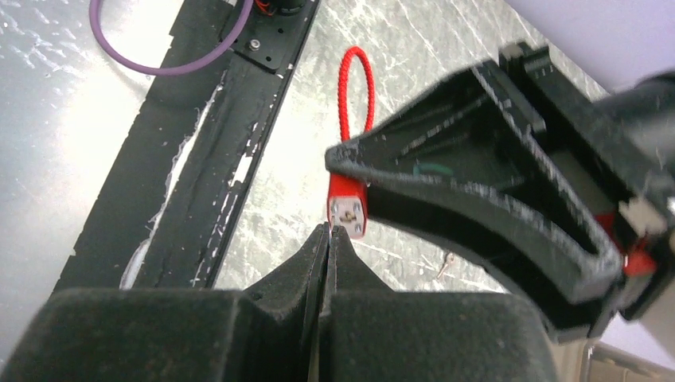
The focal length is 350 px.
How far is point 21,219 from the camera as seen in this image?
0.935 feet

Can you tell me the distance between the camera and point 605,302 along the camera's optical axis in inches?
4.23

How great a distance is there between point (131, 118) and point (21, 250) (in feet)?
0.465

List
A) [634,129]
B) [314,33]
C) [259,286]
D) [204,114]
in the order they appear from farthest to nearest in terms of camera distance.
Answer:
[314,33] → [204,114] → [634,129] → [259,286]

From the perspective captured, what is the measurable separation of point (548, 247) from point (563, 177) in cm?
3.1

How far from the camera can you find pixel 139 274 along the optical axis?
0.320 m

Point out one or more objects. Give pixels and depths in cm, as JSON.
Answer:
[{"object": "padlock", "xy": [348, 208], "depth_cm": 16.6}]

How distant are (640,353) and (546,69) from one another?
28.30 inches

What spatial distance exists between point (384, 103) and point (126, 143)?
31.2cm

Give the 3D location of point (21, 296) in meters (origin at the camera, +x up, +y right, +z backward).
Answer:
(-0.088, -0.263, -0.280)

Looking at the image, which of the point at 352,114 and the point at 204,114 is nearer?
the point at 204,114

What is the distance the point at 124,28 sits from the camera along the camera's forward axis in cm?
33.4

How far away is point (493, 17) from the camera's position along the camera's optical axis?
0.604m

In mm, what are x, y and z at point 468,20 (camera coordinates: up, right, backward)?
(283, 208, -573)

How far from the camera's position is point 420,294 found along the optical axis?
3.3 centimetres

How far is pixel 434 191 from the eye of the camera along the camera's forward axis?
135mm

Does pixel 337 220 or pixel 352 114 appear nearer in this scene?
pixel 337 220

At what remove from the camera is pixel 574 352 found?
449 millimetres
